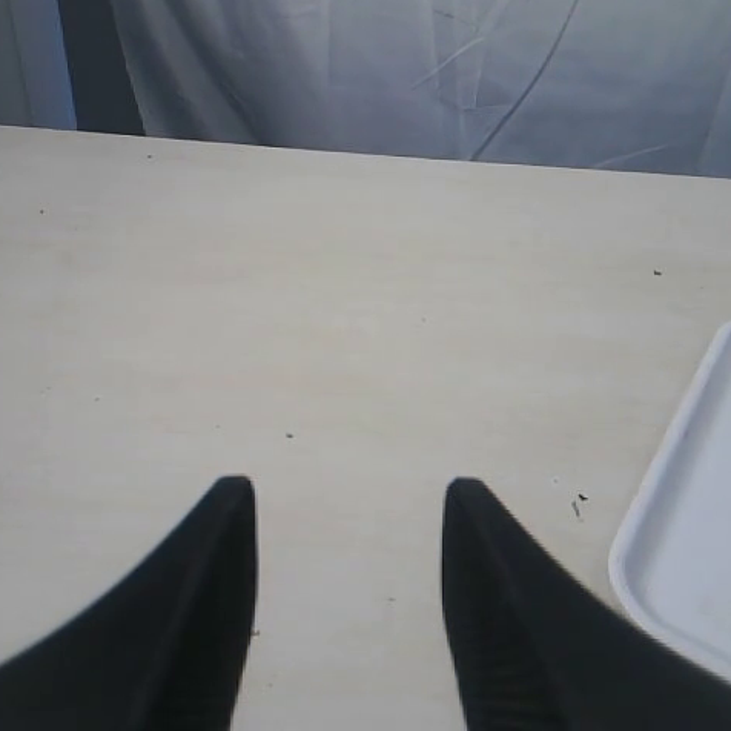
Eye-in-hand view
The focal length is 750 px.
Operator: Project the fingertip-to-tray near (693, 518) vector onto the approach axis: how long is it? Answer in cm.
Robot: around 17.2 cm
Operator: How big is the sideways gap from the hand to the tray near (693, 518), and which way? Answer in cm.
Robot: right 14.5 cm
